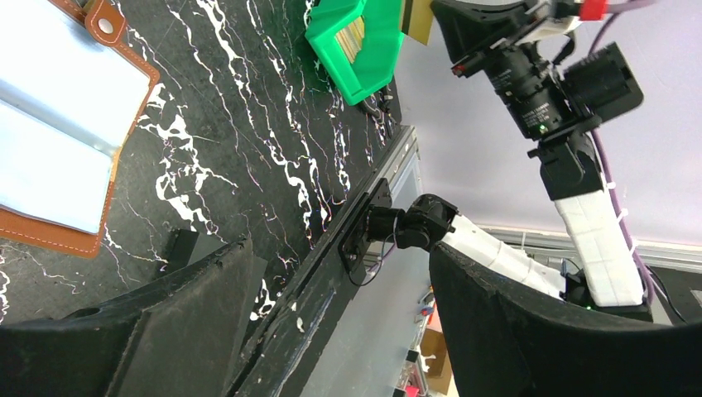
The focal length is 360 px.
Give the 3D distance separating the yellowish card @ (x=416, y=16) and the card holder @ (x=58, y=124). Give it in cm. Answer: 38.9 cm
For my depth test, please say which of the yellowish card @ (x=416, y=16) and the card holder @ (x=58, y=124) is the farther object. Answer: the yellowish card
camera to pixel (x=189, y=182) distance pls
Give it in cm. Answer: 32.4 cm
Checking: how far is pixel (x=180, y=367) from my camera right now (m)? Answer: 0.086 m
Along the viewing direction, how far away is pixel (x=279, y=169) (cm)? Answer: 43.3 cm
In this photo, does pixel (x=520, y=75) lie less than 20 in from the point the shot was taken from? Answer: yes
